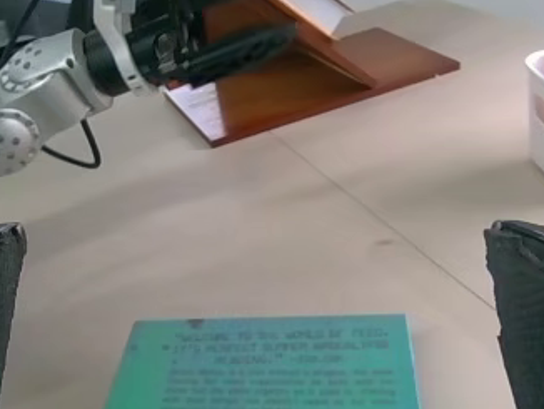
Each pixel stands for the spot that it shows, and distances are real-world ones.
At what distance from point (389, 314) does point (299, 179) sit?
0.643ft

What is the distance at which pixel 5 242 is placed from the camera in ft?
0.306

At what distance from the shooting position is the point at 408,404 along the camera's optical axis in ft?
1.047

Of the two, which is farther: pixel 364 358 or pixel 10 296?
pixel 364 358

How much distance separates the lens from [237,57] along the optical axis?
42.7cm

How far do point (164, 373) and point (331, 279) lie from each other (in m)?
0.133

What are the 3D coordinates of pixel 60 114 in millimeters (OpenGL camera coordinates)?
(-134, 57, -404)

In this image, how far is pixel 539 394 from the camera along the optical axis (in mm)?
90

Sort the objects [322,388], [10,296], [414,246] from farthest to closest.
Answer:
[414,246]
[322,388]
[10,296]

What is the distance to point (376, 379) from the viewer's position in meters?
0.333

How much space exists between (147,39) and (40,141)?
0.095 metres

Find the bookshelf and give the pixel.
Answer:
(312,60)

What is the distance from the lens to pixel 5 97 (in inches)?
15.24

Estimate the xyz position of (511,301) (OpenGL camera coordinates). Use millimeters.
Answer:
(34, -14, -98)

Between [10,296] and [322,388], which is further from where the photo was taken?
[322,388]

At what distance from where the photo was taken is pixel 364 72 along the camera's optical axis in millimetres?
656

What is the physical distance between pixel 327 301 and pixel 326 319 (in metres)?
0.045

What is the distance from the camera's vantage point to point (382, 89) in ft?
2.210
